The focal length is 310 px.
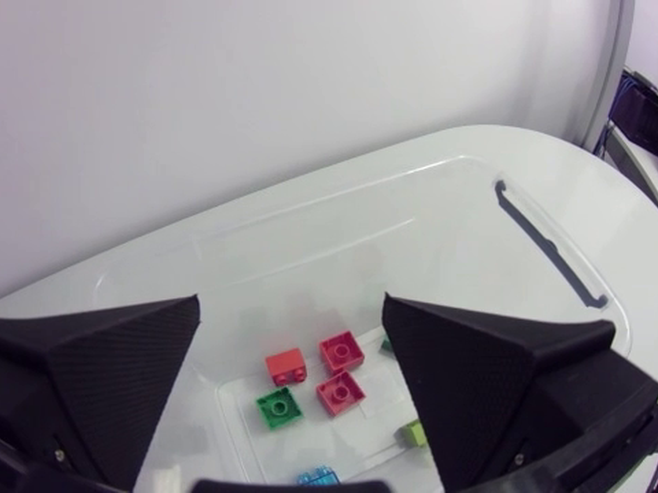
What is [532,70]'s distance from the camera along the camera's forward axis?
0.642 meters

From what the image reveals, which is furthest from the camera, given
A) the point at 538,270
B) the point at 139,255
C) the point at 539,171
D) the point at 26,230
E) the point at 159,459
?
the point at 539,171

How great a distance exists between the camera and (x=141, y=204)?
1.215ft

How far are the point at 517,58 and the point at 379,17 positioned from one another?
0.491 metres

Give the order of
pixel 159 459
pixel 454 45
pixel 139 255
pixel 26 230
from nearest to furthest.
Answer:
pixel 139 255, pixel 159 459, pixel 26 230, pixel 454 45

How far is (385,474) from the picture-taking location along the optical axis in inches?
8.61

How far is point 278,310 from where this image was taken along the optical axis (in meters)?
0.222

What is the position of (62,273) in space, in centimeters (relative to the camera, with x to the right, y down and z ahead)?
(-39.3, 5.0, 33.7)

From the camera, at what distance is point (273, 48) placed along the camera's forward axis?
31.9 cm

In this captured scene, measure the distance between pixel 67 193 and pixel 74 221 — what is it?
47 millimetres

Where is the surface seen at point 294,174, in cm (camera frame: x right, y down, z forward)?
(-5.5, -11.4, 48.3)

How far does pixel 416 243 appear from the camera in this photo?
24.4 cm

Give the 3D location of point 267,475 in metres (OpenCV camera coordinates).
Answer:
(-0.045, 0.203, 0.215)

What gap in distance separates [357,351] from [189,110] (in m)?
0.327

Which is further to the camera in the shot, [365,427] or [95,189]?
[95,189]

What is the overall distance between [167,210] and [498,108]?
793 mm

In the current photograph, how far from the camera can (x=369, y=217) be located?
20.1 cm

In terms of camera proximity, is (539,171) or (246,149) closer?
(246,149)

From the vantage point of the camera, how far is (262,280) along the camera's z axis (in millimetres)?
194

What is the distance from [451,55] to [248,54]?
0.390 metres

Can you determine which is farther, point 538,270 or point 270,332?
point 270,332

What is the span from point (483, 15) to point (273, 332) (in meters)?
0.660

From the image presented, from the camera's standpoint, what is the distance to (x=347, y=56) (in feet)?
1.240
